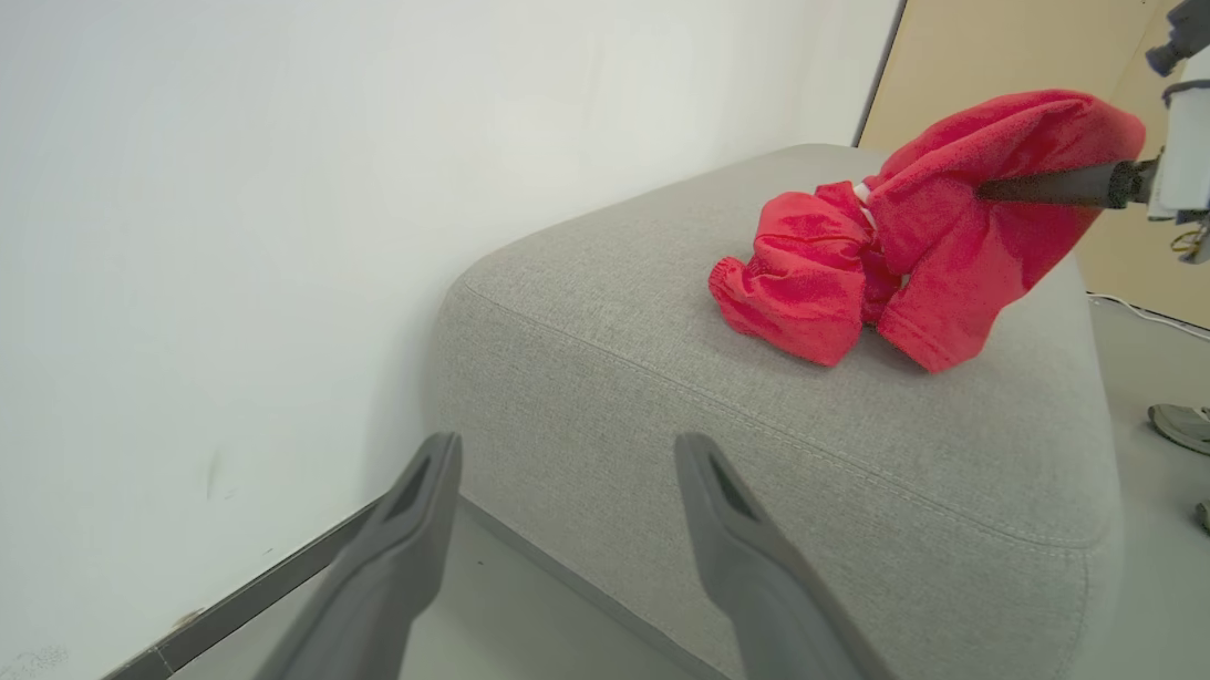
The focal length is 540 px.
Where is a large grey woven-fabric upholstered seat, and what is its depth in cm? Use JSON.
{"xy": [812, 453], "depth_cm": 32.3}
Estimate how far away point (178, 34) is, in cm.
28.8
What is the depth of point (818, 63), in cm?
108.5
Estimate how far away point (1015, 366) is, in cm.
36.4
